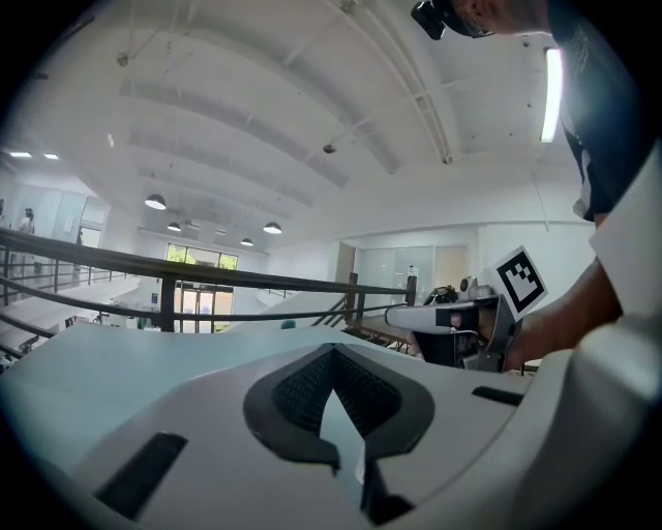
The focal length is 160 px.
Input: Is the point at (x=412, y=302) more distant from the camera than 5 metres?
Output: Nope
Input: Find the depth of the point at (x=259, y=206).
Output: I'd say 4.84 metres.
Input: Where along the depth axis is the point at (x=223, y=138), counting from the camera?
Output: I'd estimate 2.43 metres.
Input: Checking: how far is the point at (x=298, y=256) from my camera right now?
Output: Approximately 5.55 metres.
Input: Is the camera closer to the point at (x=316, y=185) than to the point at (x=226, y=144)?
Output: Nope
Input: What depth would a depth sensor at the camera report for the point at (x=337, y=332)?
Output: Looks like 0.87 metres.
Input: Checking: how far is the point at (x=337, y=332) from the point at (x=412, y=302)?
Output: 2.23 metres
